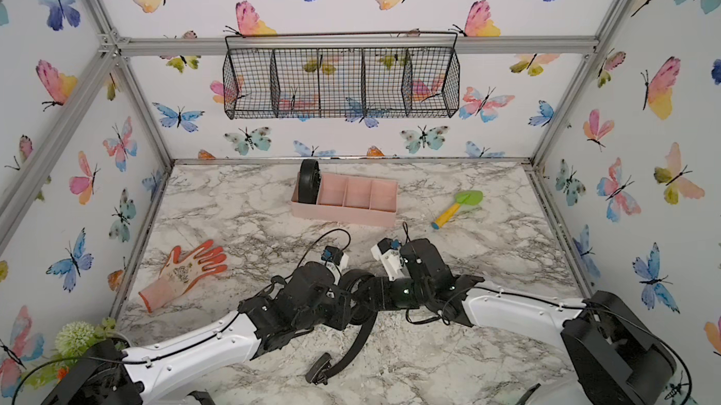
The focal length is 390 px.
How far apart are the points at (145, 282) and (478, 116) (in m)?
1.028
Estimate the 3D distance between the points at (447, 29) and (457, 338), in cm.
74.0
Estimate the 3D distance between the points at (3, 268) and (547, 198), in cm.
134.6
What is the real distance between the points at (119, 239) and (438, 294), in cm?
82.9
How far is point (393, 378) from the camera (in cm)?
82.8
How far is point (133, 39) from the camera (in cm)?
95.3
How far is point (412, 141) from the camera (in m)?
1.238
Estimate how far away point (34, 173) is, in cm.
66.5
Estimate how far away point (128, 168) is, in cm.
106.2
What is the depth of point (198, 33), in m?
0.960
